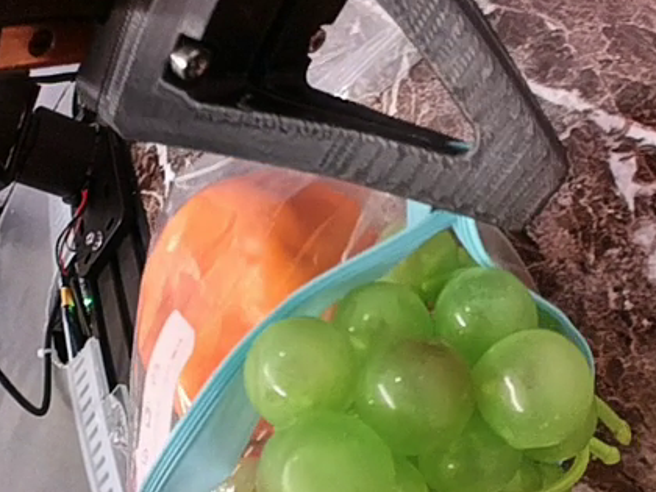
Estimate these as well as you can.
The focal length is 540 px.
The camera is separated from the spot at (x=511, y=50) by 18.9 centimetres.
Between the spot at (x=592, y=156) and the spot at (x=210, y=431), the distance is 14.1 centimetres.
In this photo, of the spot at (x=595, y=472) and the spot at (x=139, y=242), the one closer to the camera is the spot at (x=595, y=472).
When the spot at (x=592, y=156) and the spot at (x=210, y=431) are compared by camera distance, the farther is the spot at (x=592, y=156).
